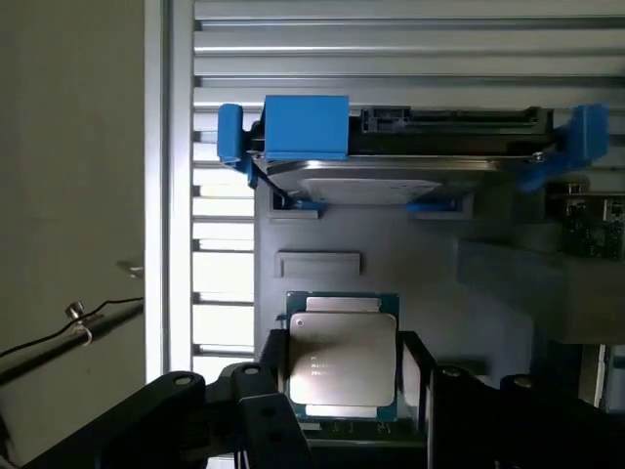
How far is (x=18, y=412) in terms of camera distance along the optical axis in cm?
123.4

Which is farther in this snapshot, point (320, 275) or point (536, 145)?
point (320, 275)

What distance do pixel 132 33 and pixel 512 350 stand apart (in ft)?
4.291

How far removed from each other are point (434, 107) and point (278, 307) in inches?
7.09

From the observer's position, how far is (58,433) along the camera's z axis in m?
1.226

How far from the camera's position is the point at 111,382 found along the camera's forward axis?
119.7 centimetres

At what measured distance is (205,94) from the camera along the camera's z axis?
279 millimetres

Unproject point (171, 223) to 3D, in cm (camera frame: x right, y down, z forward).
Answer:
(-10.6, -1.2, 28.9)

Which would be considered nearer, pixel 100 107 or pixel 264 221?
pixel 264 221

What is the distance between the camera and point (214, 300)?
11.40 inches

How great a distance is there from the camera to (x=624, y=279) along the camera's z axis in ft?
0.424

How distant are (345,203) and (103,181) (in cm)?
112.8

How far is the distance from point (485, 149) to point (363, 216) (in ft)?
0.501

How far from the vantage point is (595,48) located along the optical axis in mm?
261

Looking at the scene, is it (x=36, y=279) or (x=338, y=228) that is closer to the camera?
(x=338, y=228)

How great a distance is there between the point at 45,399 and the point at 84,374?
163 millimetres

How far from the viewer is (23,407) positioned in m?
1.231

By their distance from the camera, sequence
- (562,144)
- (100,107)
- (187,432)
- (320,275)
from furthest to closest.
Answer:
(100,107) > (320,275) > (562,144) > (187,432)

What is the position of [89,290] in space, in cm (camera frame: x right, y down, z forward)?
(-69.0, 16.0, 118.1)

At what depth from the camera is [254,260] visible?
0.277m

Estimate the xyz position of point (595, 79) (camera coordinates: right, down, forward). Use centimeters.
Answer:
(19.6, -11.0, 26.3)

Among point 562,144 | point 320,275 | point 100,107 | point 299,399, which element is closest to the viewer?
point 562,144

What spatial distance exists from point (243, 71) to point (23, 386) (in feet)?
4.675
